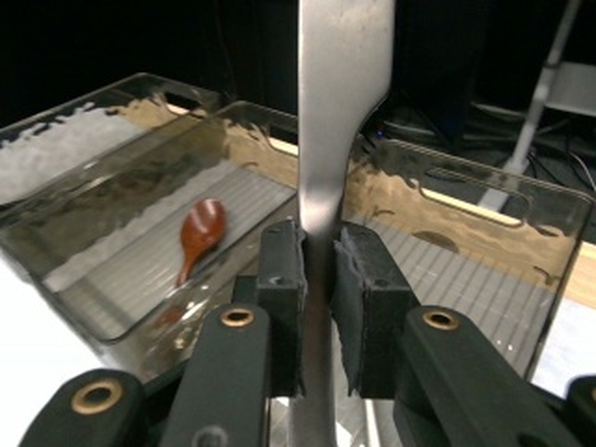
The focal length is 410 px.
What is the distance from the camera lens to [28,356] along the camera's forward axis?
0.949 feet

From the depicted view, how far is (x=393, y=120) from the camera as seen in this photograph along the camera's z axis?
1881mm

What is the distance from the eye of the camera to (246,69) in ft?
4.89

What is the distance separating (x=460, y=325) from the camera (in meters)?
0.07

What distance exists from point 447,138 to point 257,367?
1716 mm

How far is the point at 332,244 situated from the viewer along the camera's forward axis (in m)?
0.09

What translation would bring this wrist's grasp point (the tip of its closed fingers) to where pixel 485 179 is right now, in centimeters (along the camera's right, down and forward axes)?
(13.9, -4.0, 20.2)

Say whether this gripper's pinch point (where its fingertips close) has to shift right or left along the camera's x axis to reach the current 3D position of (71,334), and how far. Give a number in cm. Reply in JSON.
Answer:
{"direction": "left", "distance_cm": 17.7}

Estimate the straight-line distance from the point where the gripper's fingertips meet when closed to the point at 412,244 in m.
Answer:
0.26

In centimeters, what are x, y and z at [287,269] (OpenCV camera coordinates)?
(-0.2, 0.9, 7.8)

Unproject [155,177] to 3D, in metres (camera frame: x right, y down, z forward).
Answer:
(-0.136, -0.043, 0.377)

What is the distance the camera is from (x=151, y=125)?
0.56 meters

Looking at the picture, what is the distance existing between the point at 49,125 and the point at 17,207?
184 millimetres

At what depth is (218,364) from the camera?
57mm

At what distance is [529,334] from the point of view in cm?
28.5

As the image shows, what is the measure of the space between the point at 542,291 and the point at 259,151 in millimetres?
294

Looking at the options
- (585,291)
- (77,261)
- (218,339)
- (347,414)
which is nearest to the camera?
(218,339)

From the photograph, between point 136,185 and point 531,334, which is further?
point 136,185

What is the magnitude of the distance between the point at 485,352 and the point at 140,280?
0.32 metres

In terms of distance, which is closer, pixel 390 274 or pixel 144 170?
pixel 390 274

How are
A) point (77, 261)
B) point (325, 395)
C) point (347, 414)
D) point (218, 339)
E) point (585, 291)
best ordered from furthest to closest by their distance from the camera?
point (77, 261) > point (585, 291) > point (347, 414) > point (325, 395) > point (218, 339)

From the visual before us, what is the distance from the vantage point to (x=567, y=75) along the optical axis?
1.39m

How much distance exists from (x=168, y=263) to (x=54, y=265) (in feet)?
0.32

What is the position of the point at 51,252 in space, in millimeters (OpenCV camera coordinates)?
(-212, 25, 335)

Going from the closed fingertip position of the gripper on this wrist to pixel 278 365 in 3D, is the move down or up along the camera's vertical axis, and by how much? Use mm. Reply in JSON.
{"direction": "down", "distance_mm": 20}

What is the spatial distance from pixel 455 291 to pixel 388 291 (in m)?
0.27

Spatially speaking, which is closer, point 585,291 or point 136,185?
point 585,291
